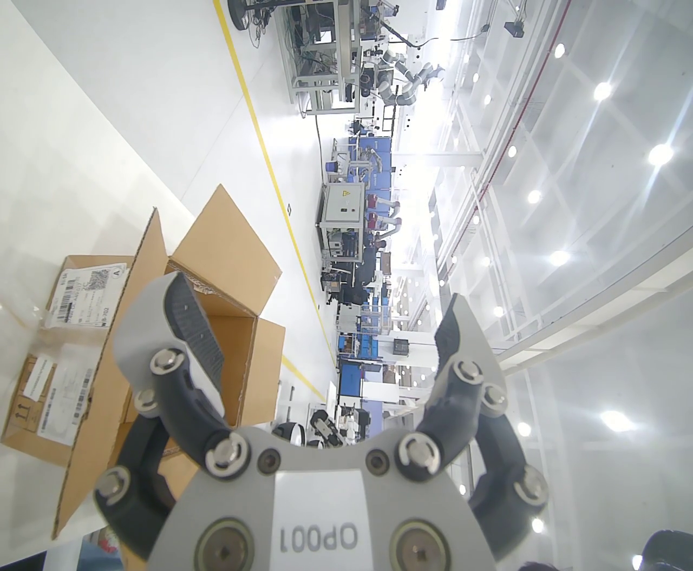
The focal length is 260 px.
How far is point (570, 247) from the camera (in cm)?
402.4
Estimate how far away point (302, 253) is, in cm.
401.2
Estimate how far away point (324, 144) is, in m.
4.968
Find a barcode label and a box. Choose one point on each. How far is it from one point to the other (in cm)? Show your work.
Barcode label: at (66, 304), depth ~ 31.9 cm
Box: at (234, 274), depth ~ 44.4 cm
Gap across the image ~ 18.7 cm
Depth gap = 44.4 - 31.9 = 12.5 cm
Straight-line distance = sqrt(gap across the image**2 + depth gap**2) = sqrt(18.7**2 + 12.5**2) = 22.5 cm
